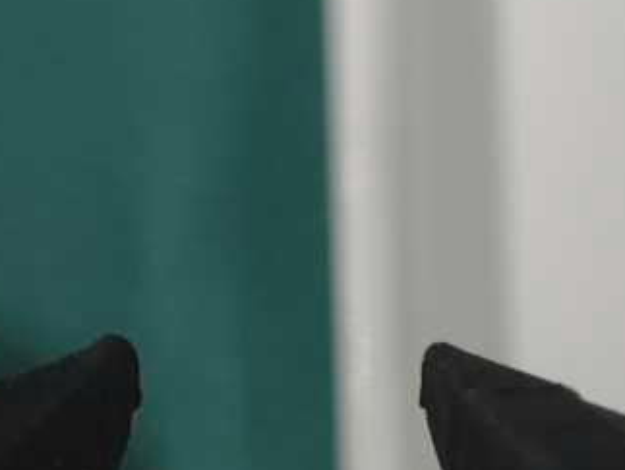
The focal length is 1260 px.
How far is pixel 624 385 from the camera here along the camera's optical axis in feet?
0.838

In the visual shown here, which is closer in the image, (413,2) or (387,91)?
(387,91)

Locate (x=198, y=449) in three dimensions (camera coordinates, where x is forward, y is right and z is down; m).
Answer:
(0.243, -0.022, 0.042)

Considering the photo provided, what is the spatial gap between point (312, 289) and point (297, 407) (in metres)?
0.024

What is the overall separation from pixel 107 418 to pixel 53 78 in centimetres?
12.9

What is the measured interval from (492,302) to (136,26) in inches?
3.59

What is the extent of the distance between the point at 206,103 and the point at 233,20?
1.8 centimetres

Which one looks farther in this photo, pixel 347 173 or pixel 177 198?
pixel 177 198

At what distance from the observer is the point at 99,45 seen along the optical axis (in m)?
0.256

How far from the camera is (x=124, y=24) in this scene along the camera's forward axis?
10.13 inches

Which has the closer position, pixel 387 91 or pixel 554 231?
pixel 387 91

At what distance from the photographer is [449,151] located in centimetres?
25.9

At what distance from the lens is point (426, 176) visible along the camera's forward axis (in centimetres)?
25.7

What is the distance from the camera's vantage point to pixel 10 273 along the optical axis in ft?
0.803

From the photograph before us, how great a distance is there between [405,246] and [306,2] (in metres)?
0.055

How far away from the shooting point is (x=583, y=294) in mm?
257

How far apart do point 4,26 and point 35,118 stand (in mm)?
20

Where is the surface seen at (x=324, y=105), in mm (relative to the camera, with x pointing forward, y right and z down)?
(259, 2, -26)

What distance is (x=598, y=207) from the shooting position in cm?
26.1

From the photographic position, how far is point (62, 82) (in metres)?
0.253

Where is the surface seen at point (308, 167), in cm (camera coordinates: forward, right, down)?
(25.7, -0.1, -1.4)
